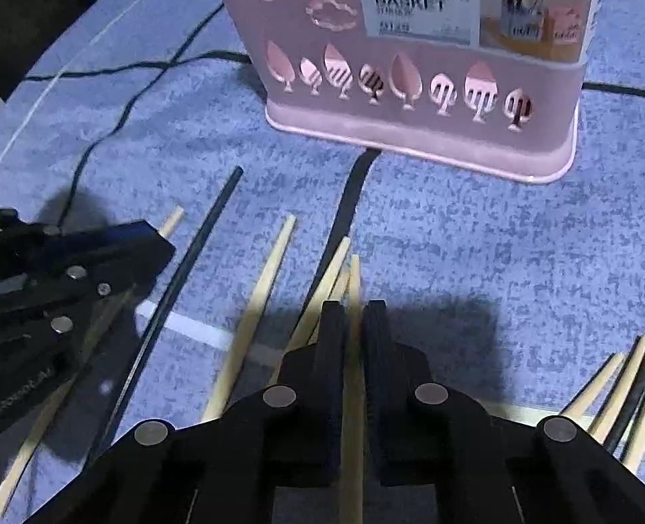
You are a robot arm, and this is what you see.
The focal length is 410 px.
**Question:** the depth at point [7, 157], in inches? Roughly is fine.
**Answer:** 11 in.

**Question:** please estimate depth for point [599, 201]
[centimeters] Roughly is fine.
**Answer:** 13 cm.

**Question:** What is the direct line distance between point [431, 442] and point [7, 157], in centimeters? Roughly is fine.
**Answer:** 37 cm.

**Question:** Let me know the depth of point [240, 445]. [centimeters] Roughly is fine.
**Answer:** 7 cm.

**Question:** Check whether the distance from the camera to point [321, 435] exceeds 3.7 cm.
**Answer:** Yes.

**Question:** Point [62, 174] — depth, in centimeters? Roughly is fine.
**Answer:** 22 cm.

